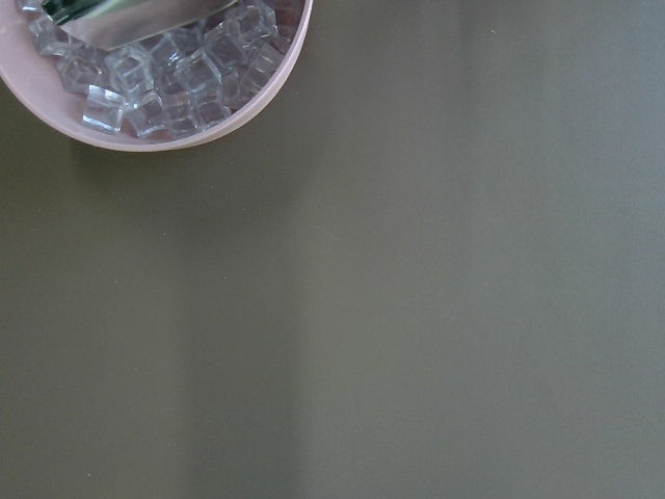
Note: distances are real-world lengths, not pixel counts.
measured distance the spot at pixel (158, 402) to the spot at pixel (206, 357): 5cm.
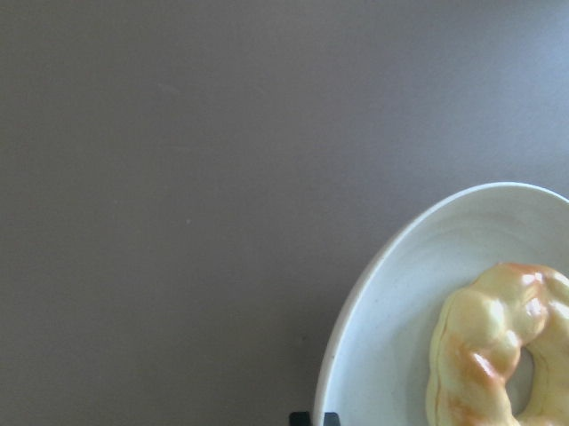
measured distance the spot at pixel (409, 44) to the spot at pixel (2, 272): 21cm.
